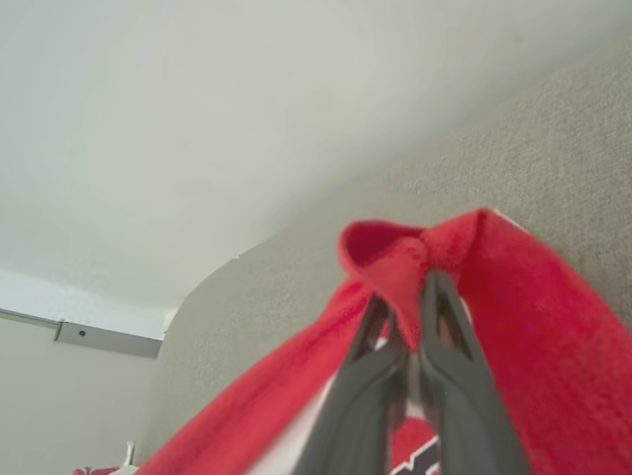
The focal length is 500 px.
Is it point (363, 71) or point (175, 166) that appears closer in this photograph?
point (363, 71)

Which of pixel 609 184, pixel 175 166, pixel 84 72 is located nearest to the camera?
pixel 609 184

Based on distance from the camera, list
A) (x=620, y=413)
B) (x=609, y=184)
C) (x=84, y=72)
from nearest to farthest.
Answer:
1. (x=620, y=413)
2. (x=609, y=184)
3. (x=84, y=72)

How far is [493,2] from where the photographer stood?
0.324 metres

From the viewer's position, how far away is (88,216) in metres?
0.724

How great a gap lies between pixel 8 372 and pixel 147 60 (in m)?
0.819

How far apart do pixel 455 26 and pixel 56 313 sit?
3.213 feet

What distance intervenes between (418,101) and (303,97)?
3.99 inches

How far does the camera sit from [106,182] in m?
0.641

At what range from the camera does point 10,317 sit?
3.492 ft

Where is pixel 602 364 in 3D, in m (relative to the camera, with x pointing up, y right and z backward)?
(-0.039, 0.085, -0.134)

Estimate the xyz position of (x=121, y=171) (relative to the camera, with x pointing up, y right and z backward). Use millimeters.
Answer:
(74, -214, -615)

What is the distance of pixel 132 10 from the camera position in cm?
39.7

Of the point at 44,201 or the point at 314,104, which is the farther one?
the point at 44,201

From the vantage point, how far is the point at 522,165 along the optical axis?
213 mm

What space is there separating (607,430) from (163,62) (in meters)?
0.427

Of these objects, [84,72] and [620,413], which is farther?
[84,72]

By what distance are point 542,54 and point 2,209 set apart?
2.300 feet

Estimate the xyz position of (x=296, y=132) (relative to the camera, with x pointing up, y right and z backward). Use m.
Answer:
(0.102, -0.017, -0.498)

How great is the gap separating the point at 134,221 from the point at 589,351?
2.176ft

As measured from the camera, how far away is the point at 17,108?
1.766 feet

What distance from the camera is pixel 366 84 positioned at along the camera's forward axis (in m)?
0.421

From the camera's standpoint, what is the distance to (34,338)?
1.071 metres
